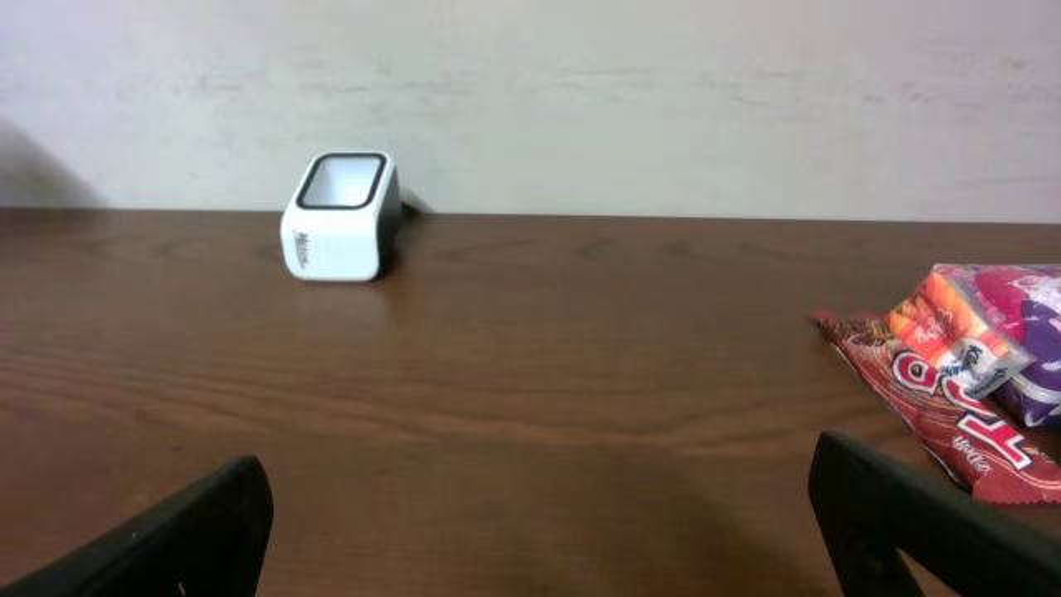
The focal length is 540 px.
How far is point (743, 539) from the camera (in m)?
0.267
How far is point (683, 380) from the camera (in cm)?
37.1
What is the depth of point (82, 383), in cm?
37.5
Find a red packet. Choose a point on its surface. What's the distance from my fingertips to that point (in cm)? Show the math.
Where the fingertips would meet: pixel (524, 493), depth ≈ 9.5 cm
Red packet: pixel (992, 461), depth ≈ 27.7 cm
Ahead = object depth - fingertip depth = 27.7 - 9.5 = 18.2 cm
Right of the fingertips ≈ 24.3 cm
Down from the fingertips ≈ 5.1 cm
Total distance = sqrt(ahead^2 + right^2 + down^2) = sqrt(18.2^2 + 24.3^2 + 5.1^2) = 30.8 cm
